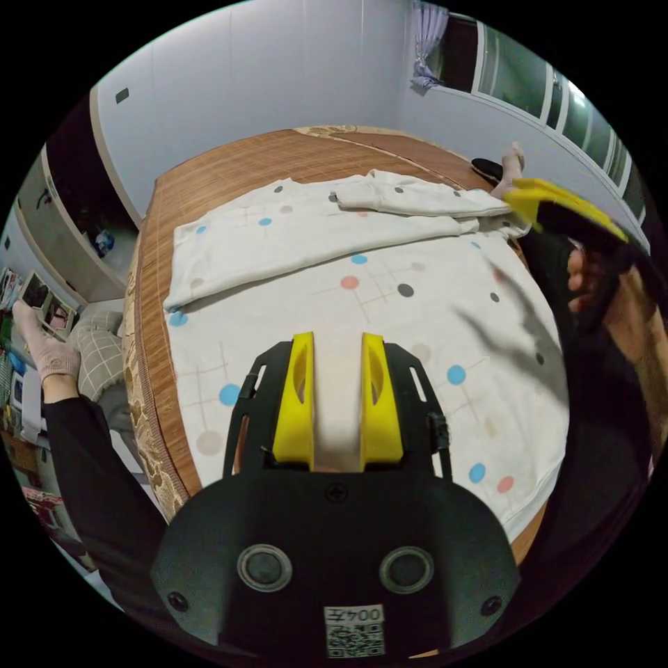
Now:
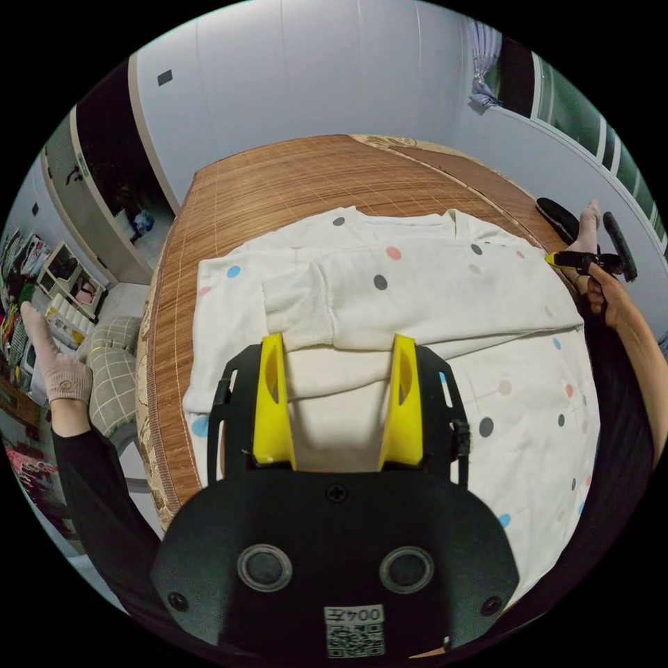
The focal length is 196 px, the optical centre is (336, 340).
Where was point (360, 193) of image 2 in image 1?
[298, 170]
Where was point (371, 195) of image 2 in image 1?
[307, 171]
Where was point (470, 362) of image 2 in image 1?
[381, 252]
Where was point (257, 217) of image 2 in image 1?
[215, 198]
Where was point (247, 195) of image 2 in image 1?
[206, 187]
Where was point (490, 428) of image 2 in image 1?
[408, 291]
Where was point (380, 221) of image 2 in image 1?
[311, 185]
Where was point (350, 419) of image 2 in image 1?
[286, 290]
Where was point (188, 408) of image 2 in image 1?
[169, 305]
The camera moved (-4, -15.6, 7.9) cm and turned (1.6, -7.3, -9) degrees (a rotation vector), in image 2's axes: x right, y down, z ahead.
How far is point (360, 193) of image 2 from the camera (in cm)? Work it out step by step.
Match in image 1: (298, 170)
Lens distortion: too large to triangulate
Estimated depth ≈ 44.5 cm
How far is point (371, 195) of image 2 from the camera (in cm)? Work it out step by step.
Match in image 1: (307, 171)
Lens distortion: too large to triangulate
Estimated depth ≈ 43.5 cm
